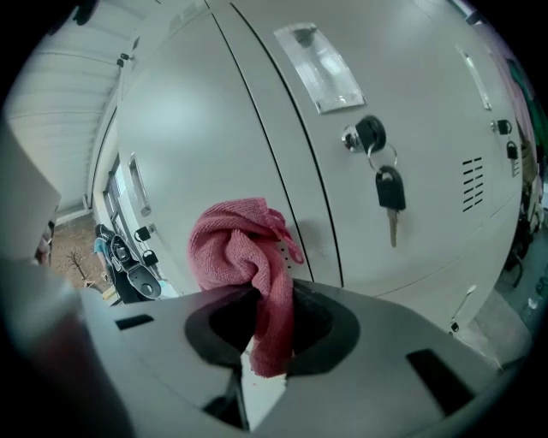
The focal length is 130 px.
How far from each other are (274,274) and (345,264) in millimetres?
80

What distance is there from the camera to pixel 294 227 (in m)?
0.115

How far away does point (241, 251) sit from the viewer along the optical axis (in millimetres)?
77

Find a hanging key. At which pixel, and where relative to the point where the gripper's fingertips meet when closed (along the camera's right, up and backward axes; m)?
(387, 193), offset (0.080, 0.068, 0.039)

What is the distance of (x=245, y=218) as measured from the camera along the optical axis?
0.084 m

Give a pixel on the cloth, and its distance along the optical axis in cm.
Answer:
[244, 249], 7.8 cm

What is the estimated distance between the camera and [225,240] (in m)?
0.083

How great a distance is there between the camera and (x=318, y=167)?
0.095 m

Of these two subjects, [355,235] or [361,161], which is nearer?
[361,161]

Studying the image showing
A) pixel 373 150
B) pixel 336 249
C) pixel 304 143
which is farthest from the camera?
pixel 336 249

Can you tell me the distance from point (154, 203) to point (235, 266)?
17.8 centimetres

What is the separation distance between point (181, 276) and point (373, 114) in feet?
1.064

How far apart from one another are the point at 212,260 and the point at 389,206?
0.121m

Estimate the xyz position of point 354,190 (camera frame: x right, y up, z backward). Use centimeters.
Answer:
(6.5, 2.1, -9.3)

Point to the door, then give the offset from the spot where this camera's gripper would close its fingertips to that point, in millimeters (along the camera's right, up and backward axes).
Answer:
(197, 128), offset (-72, 143, 1)

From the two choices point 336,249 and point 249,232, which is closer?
point 249,232

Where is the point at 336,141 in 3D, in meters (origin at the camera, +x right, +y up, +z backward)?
(0.047, 0.057, -0.085)

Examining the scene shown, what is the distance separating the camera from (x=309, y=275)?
13.1cm

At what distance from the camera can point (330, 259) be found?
0.119 meters

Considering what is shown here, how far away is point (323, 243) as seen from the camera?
4.54 inches
